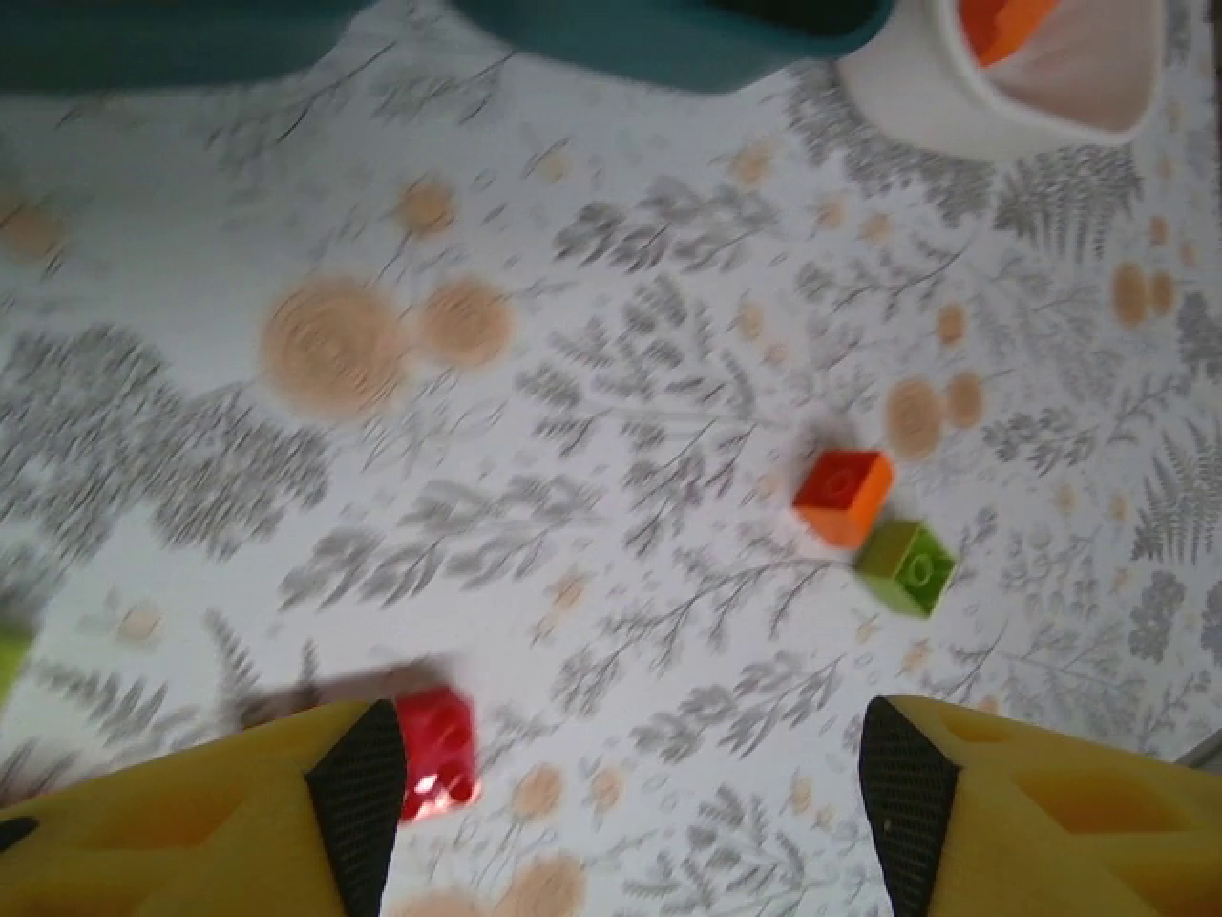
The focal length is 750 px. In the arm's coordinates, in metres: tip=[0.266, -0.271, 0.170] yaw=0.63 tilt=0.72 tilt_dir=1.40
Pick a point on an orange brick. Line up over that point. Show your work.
Orange brick: at (842, 497)
Going straight down, the gripper lands at: (360, 587)
Error right in the image ≈ 0.179 m
Error up in the image ≈ 0.022 m
Image right, in the arm's axes = (cos(yaw), sin(yaw)) = (cos(0.63), sin(0.63)) = (0.808, 0.589)
Image up, in the arm's axes = (-sin(yaw), cos(yaw)) = (-0.589, 0.808)
Move = error right * image right + error up * image up = 0.179 * (0.808, 0.589) + 0.022 * (-0.589, 0.808) = (0.132, 0.123) m
New position = tip + move = (0.266, -0.271) + (0.132, 0.123) = (0.398, -0.148) m
Distance to move = sqrt(0.132^2 + 0.123^2) = 0.180 m
Lined up already (within 0.02 m)? 0.180 >= 0.02, so no
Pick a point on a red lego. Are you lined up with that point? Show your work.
Red lego: at (434, 717)
Going straight down, the gripper lands at: (360, 587)
Error right in the image ≈ 0.017 m
Error up in the image ≈ -0.038 m
Image right, in the arm's axes = (cos(yaw), sin(yaw)) = (cos(0.63), sin(0.63)) = (0.808, 0.589)
Image up, in the arm's axes = (-sin(yaw), cos(yaw)) = (-0.589, 0.808)
Move = error right * image right + error up * image up = 0.017 * (0.808, 0.589) + (-0.038) * (-0.589, 0.808) = (0.036, -0.021) m
New position = tip + move = (0.266, -0.271) + (0.036, -0.021) = (0.302, -0.292) m
Distance to move = sqrt(0.036^2 + (-0.021)^2) = 0.042 m
Lined up (within 0.02 m)? 0.042 >= 0.02, so no
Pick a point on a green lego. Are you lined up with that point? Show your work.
Green lego: at (905, 564)
Going straight down, the gripper lands at: (360, 587)
Error right in the image ≈ 0.223 m
Error up in the image ≈ -0.009 m, after correcting for the viewing angle (in raw pixels, the point is above the landing spot)
Image right, in the arm's axes = (cos(yaw), sin(yaw)) = (cos(0.63), sin(0.63)) = (0.808, 0.589)
Image up, in the arm's axes = (-sin(yaw), cos(yaw)) = (-0.589, 0.808)
Move = error right * image right + error up * image up = 0.223 * (0.808, 0.589) + (-0.009) * (-0.589, 0.808) = (0.185, 0.124) m
New position = tip + move = (0.266, -0.271) + (0.185, 0.124) = (0.451, -0.147) m
Distance to move = sqrt(0.185^2 + 0.124^2) = 0.223 m
Lined up (within 0.02 m)? 0.223 >= 0.02, so no
